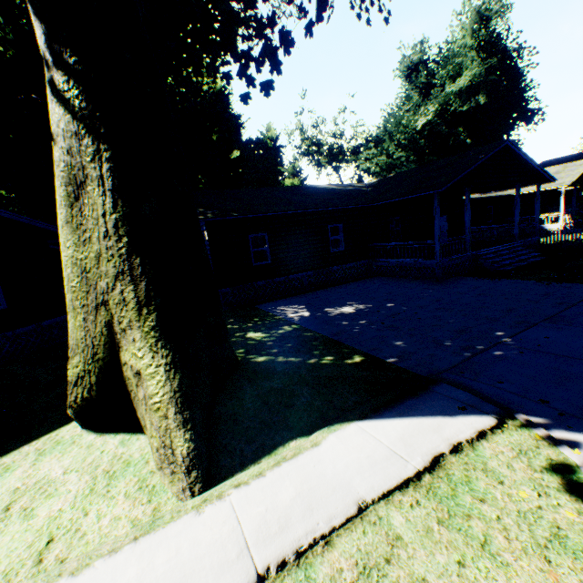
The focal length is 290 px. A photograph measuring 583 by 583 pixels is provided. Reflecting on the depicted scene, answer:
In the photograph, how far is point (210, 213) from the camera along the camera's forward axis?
43.4ft

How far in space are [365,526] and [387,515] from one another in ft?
0.93

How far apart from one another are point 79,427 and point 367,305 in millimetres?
9962

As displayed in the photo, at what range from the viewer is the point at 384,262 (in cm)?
1791

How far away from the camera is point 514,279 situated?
13.3m

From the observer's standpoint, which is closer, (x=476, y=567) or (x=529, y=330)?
(x=476, y=567)

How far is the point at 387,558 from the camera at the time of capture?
111 inches

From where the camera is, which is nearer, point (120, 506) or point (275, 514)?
point (275, 514)

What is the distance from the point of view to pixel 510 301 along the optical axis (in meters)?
10.3

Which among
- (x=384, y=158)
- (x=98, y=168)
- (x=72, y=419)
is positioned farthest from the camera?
(x=384, y=158)

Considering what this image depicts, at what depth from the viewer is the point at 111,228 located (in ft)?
16.4

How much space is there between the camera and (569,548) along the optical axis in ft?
8.87

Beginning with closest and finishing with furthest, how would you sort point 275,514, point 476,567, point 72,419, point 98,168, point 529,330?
point 476,567, point 275,514, point 98,168, point 72,419, point 529,330

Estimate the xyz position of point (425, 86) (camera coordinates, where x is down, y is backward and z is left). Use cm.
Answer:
(-2819, -4019, -1852)

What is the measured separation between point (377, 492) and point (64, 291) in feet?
106

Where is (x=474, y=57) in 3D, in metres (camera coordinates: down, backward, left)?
(-27.33, -34.09, -21.36)

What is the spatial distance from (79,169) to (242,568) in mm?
6316

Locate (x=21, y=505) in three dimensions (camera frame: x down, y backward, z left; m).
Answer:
(3.05, -4.17, 3.86)

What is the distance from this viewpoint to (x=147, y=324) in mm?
4863

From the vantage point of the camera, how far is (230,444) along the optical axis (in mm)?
4844

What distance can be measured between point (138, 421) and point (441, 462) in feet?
17.2

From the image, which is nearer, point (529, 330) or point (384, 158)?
point (529, 330)

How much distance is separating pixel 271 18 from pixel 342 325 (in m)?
15.6
